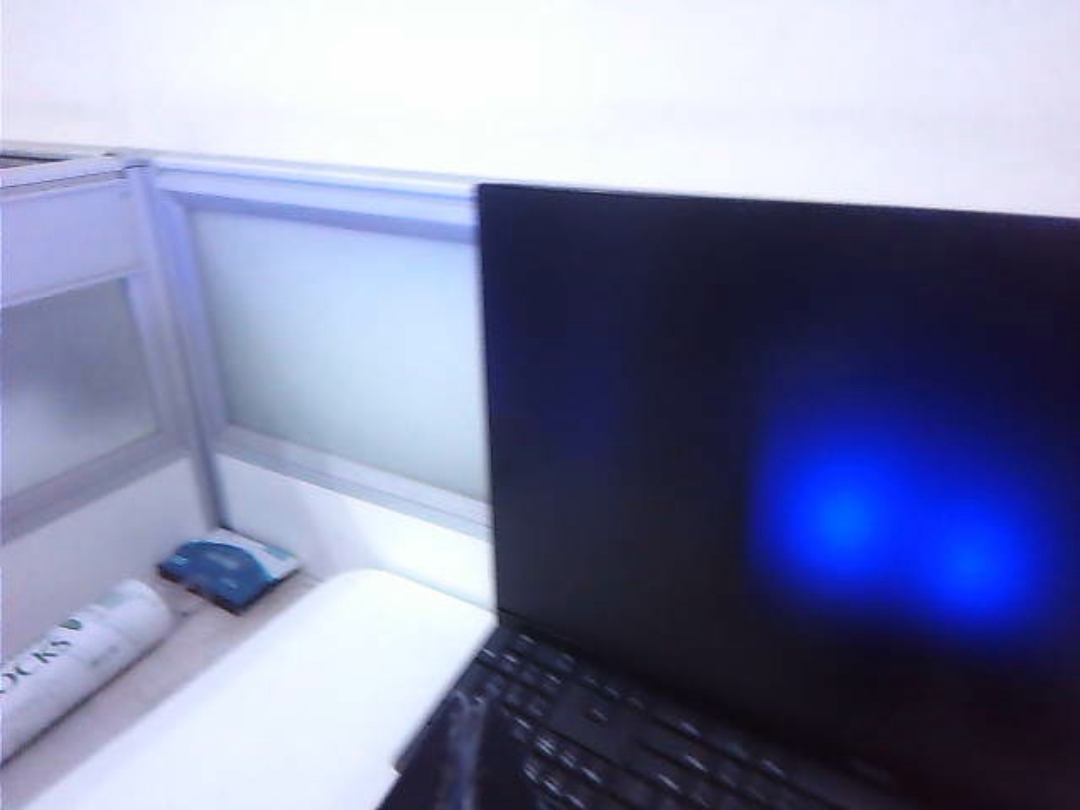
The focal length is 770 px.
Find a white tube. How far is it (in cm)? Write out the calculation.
Location: (88, 648)
Opposite edges: (48, 634), (91, 691)
Apparent span = sqrt((91 - 48)^2 + (691 - 634)^2) = 71 px
True span: about 6.5 cm
Distance from the camera = focal length * true span / apparent span = 770 * 6.5 / 71 = 70.5 cm
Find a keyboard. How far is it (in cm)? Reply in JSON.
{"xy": [604, 743], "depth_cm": 54.0}
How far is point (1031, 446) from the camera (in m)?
0.356
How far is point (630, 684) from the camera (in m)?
0.574
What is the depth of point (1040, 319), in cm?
33.6
